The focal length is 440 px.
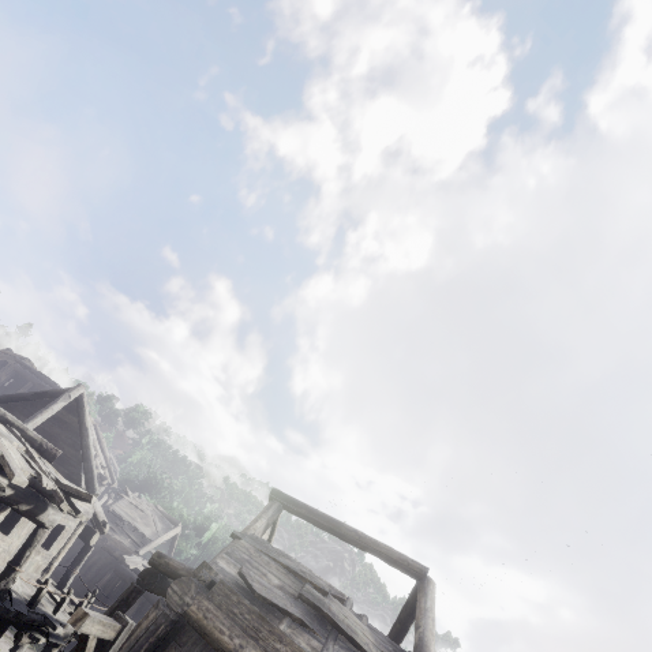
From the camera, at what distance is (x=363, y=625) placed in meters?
9.82

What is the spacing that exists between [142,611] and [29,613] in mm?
15687

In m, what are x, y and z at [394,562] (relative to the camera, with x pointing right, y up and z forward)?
(1.95, -6.61, 12.80)

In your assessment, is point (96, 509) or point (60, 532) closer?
point (60, 532)

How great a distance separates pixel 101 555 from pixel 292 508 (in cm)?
2131

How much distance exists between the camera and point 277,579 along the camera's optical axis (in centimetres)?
989

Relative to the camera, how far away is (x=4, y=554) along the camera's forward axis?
48.6 feet

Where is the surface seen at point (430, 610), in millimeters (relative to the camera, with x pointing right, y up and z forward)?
(2530, -6815, 11026)

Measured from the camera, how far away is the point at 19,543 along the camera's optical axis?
50.0 ft

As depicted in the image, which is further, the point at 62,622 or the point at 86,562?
the point at 86,562

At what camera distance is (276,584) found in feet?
31.8

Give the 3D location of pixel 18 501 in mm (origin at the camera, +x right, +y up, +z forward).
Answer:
(-7745, -4355, 11432)

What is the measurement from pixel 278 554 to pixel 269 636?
2449 mm

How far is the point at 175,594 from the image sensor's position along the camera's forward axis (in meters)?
8.48

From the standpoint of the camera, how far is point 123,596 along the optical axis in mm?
12404

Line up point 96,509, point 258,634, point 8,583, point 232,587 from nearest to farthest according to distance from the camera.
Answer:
point 258,634, point 232,587, point 8,583, point 96,509

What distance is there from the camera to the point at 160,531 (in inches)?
1258

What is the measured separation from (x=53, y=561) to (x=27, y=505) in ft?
23.0

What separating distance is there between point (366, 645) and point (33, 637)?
10808mm

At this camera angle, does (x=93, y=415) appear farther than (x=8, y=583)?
Yes

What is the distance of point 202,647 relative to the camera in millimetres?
8115

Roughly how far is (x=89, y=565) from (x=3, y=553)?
15.6m

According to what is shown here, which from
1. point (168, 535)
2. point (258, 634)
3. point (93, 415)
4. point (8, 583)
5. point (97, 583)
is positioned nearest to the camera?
point (258, 634)
